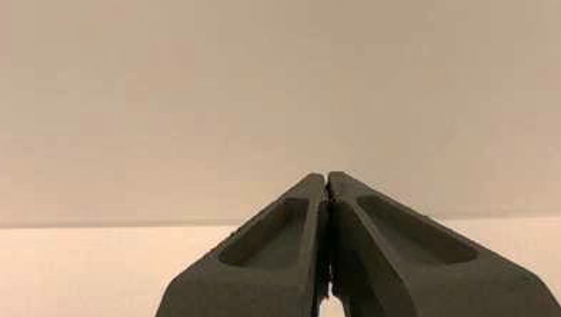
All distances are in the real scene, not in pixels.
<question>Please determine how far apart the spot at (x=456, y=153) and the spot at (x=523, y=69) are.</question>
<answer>about 4.0 inches</answer>
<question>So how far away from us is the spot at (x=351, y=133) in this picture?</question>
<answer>about 22.7 inches</answer>
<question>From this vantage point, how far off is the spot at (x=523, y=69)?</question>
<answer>about 20.7 inches</answer>
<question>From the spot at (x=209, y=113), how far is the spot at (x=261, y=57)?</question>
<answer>about 3.1 inches</answer>
